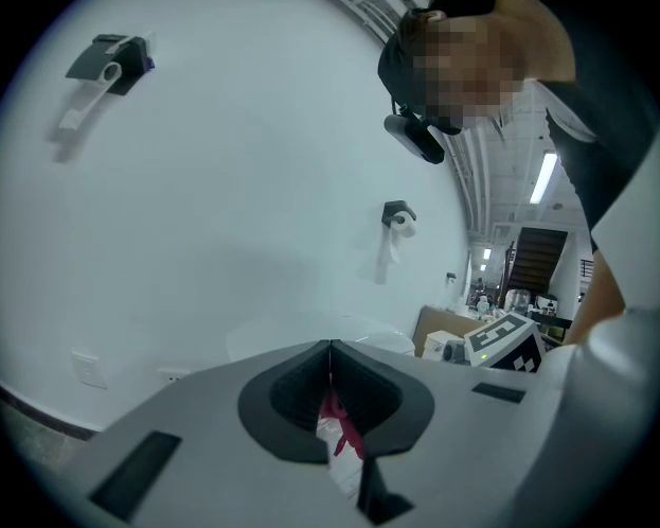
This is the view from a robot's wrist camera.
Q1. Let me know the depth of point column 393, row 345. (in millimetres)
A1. It's about 285 millimetres away.

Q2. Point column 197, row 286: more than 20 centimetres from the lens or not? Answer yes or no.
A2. Yes

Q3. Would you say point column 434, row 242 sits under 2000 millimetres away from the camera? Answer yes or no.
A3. Yes

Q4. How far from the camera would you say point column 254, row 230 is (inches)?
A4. It's roughly 14.2 inches from the lens.

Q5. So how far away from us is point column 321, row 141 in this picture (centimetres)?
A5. Looks like 44.3 centimetres.

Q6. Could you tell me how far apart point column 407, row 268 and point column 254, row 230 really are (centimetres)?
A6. They're about 86.5 centimetres apart.

